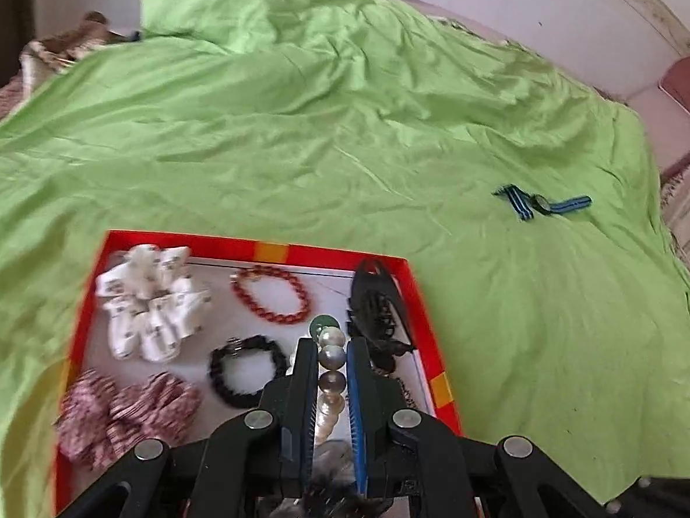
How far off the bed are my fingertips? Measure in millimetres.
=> 129 mm
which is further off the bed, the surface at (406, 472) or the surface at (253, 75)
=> the surface at (406, 472)
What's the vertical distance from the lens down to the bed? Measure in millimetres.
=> 247 mm
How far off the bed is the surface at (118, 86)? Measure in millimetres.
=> 17 mm
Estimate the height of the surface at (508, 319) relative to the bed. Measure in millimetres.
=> 0 mm
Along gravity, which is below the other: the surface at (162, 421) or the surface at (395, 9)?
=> the surface at (162, 421)
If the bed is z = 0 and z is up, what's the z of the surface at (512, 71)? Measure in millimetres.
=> 149 mm
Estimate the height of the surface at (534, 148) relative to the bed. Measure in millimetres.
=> 55 mm
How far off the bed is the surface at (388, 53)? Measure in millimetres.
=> 96 mm
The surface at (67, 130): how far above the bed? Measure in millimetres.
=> 0 mm
